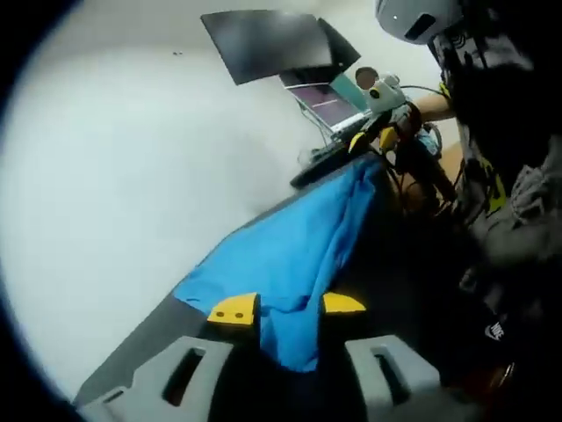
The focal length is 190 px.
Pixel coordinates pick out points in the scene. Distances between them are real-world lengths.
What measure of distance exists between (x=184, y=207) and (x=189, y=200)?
1.69 inches

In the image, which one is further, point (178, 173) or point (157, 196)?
point (178, 173)

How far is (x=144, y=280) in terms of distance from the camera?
0.48 meters

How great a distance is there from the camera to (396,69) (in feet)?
4.78

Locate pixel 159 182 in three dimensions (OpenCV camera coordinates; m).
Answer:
(-0.537, -0.123, 0.658)

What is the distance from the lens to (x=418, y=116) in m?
0.28

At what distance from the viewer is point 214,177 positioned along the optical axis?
0.91 meters

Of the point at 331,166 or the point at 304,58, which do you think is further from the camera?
the point at 331,166

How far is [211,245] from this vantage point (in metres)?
0.76

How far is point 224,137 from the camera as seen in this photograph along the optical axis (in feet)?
3.51

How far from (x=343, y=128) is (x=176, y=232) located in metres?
0.73

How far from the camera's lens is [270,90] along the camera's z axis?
194.1cm

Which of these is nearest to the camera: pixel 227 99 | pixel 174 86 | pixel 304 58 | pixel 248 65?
pixel 248 65

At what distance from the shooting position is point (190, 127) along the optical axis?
0.88 metres

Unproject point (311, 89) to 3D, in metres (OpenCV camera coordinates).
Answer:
(0.107, -0.493, 0.631)

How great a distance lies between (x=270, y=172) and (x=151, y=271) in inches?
39.16

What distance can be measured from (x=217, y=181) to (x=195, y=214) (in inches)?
9.23
